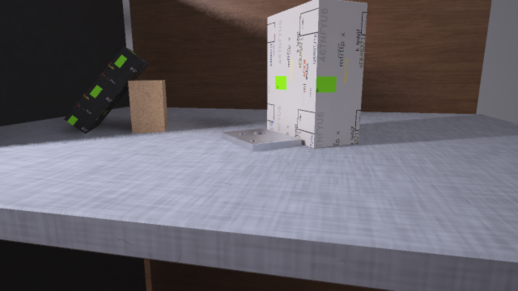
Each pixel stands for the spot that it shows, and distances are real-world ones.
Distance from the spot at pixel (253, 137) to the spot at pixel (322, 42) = 0.15 m
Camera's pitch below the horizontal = 12 deg
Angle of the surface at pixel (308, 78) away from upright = 0 deg
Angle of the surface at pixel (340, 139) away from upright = 0 deg
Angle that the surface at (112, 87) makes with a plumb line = 0 deg
